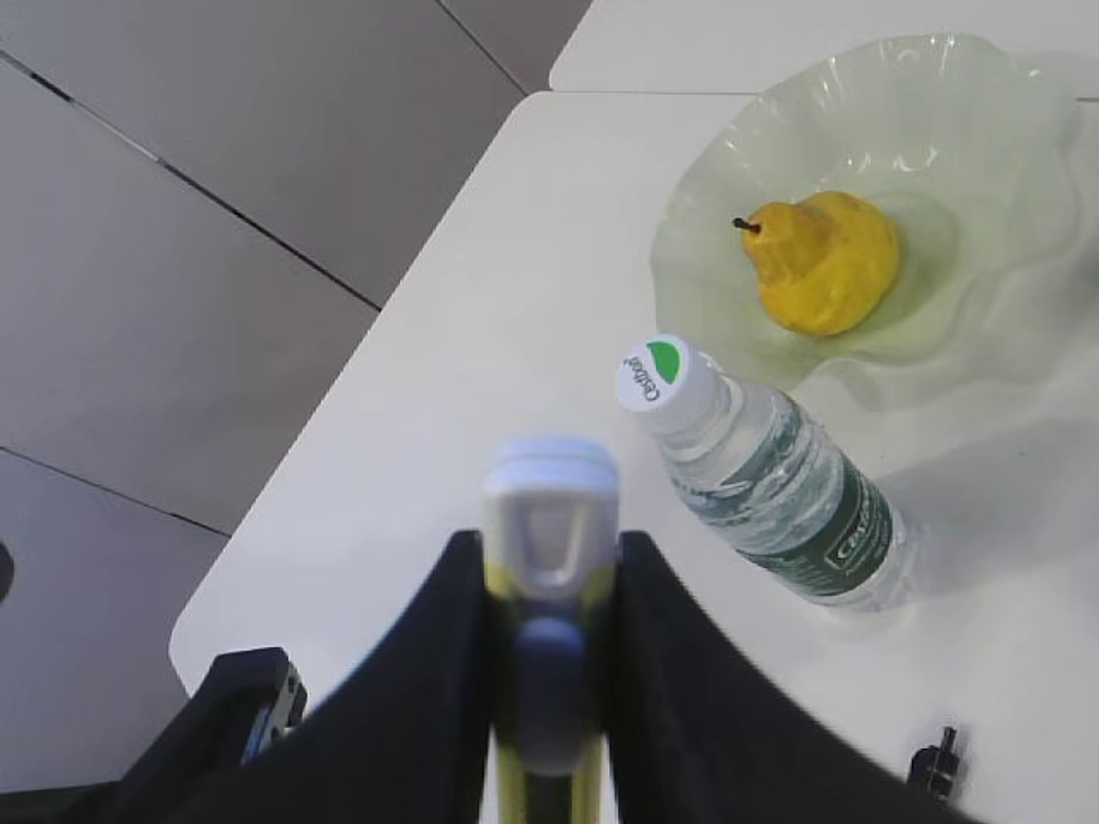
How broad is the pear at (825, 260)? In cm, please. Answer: 7.2cm
